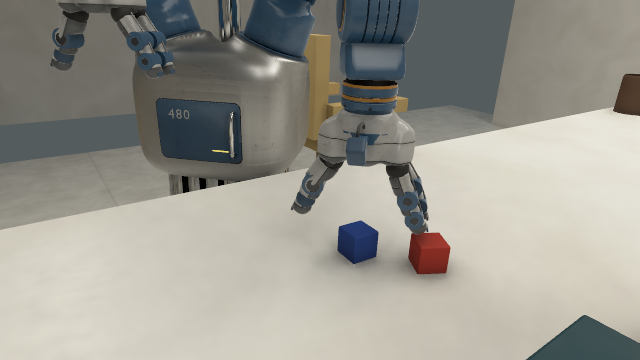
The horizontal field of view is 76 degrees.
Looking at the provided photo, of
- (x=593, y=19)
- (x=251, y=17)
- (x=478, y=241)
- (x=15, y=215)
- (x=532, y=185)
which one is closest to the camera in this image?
(x=478, y=241)

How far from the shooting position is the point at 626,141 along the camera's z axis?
107.9 centimetres

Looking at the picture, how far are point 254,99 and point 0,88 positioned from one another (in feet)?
13.881

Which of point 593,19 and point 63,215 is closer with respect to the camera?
point 63,215

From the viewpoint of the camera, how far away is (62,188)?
257.7 centimetres

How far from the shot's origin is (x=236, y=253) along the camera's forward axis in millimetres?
503

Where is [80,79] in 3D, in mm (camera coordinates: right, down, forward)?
(-2455, -1030, 4185)

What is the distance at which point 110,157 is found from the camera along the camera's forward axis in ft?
10.371

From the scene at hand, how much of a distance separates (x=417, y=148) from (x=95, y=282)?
0.720 m

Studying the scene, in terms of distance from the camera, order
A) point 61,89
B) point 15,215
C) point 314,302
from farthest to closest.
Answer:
1. point 61,89
2. point 15,215
3. point 314,302

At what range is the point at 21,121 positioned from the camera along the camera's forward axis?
4.012 m

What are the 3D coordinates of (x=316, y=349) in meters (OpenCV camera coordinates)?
(-0.003, 0.150, 0.360)

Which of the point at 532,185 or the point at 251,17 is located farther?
the point at 251,17

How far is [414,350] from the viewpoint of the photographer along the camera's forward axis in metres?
0.363

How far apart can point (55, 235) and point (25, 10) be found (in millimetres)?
4333

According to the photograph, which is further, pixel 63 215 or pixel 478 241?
pixel 63 215

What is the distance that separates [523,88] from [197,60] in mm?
4260

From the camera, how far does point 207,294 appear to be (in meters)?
0.427

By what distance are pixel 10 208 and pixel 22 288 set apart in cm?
235.2

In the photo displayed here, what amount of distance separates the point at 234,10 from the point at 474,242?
725 mm

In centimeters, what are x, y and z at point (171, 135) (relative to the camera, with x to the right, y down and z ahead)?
(-31.5, -9.4, 86.5)

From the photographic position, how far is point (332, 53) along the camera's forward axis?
585.6cm

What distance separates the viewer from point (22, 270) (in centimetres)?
45.5
